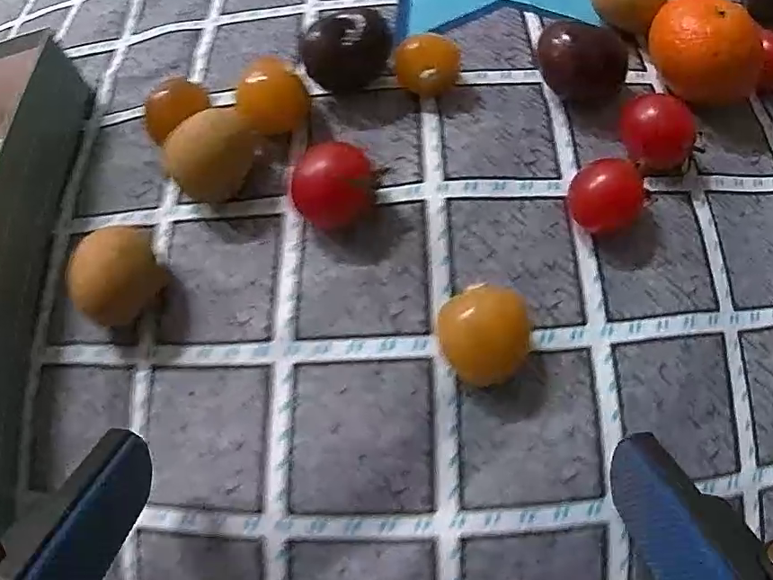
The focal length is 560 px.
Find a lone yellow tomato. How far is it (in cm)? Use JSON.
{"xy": [484, 334], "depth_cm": 11.7}
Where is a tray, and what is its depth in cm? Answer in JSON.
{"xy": [13, 237], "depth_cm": 13.7}
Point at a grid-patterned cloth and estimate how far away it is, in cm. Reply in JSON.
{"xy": [373, 471], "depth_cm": 12.2}
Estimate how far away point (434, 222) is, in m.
0.15
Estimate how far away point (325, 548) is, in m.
0.12
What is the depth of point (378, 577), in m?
0.11
